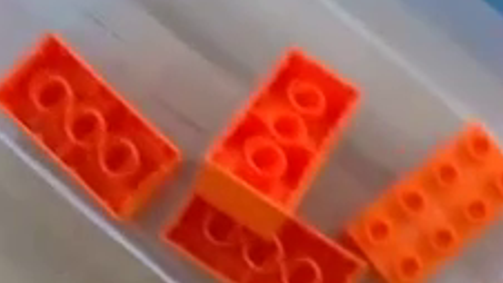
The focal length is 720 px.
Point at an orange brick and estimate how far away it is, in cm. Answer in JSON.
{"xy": [288, 268], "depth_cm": 25.1}
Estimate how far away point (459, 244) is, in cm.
26.0
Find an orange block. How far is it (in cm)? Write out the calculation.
Pixel: (56, 96)
Edges: (21, 61), (154, 192)
Apparent size = √((154 − 21)² + (192 − 61)²) = 187 px
Actual size ≈ 6.7 cm
Depth = focal length × actual size / apparent size = 720 × 6.7 / 187 = 25.8 cm
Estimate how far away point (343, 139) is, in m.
0.29
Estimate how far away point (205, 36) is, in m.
0.29
